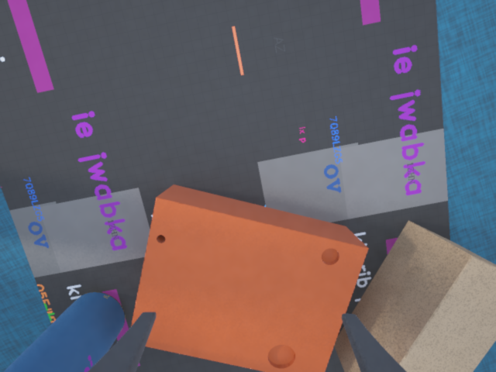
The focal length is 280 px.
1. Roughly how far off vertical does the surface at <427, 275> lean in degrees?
0 deg
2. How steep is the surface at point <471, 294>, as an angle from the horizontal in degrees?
0 deg
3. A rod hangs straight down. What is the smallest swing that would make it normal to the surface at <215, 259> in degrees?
0 deg
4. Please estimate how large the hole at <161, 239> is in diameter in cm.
0.7cm
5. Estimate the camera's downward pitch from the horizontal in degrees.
79 deg
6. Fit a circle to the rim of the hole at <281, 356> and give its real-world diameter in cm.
2.3cm
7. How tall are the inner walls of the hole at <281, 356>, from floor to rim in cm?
0.4cm
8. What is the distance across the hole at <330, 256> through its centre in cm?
1.4cm
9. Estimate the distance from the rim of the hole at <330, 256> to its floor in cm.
0.4cm
